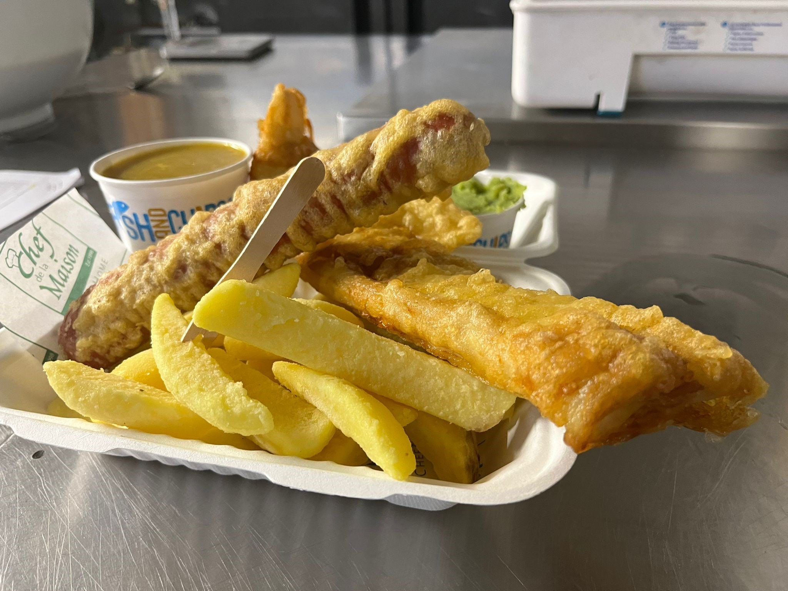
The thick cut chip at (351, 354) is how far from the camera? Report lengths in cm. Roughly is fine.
26 cm
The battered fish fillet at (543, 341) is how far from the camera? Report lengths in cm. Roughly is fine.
24 cm
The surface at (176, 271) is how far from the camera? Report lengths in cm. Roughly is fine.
31 cm
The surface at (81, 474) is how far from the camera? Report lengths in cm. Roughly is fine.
29 cm
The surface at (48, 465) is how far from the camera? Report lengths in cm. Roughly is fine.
30 cm
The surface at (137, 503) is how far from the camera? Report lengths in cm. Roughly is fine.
28 cm
